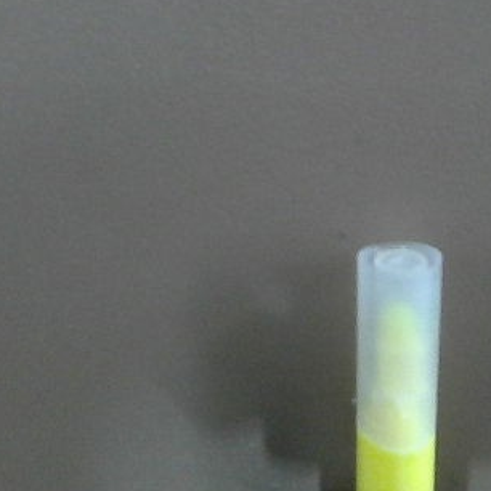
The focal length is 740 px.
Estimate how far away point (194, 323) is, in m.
0.15
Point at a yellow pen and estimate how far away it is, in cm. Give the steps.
Position in the image: (398, 401)
Edge pixels: (357, 387), (437, 387)
Size in the image = 437 - 357 = 80 px
Physical size ≈ 1.5 cm
Distance = focal length × physical size / size in the image = 740 × 1.5 / 80 = 13.9 cm
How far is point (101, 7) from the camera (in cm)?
13.3
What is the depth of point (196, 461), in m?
0.16
